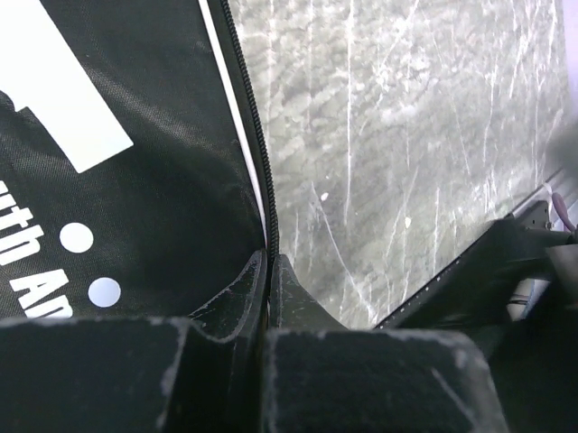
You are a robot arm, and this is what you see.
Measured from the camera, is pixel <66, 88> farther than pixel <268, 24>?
Nope
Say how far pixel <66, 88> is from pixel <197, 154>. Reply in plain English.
Just about 7.2 centimeters.
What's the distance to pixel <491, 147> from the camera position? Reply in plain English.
Around 41.8 centimeters.
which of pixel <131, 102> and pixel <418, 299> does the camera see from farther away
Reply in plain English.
Farther: pixel <418, 299>
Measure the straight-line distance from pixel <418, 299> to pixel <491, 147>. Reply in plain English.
Approximately 21.0 centimeters.
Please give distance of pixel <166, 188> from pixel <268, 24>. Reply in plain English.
Around 13.5 centimeters, point to point.
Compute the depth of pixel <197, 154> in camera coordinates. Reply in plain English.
20.8 centimeters.
